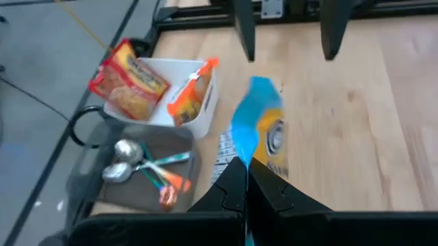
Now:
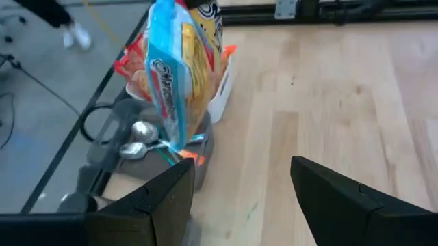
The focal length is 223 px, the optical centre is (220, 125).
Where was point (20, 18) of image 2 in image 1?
[1, 17]
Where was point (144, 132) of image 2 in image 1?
[128, 152]
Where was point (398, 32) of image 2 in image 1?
[391, 29]
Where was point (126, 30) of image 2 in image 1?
[111, 26]
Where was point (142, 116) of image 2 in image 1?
[124, 134]
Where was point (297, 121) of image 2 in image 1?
[287, 133]
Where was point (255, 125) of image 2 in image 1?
hidden
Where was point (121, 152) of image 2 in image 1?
[104, 175]
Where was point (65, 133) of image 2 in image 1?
[55, 138]
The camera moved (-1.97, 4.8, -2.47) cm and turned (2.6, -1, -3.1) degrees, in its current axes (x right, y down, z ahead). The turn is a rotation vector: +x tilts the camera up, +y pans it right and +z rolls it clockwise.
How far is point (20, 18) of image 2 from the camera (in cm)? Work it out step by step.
Match in image 1: (1, 17)
Lens distortion: small
With the camera's turn undone = (1, 17) rotated by (-2.6, 1, 3.1) degrees = (19, 20)
Disparity in y = 20 - 18 = 2 px, too small to triangulate
Estimated depth: about 294.4 cm
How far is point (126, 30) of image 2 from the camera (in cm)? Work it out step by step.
Match in image 1: (111, 26)
Lens distortion: small
With the camera's turn undone = (111, 26) rotated by (-2.6, 1, 3.1) degrees = (123, 33)
Disparity in x = 123 - 126 = -3 px, too small to triangulate
Estimated depth: about 233.1 cm
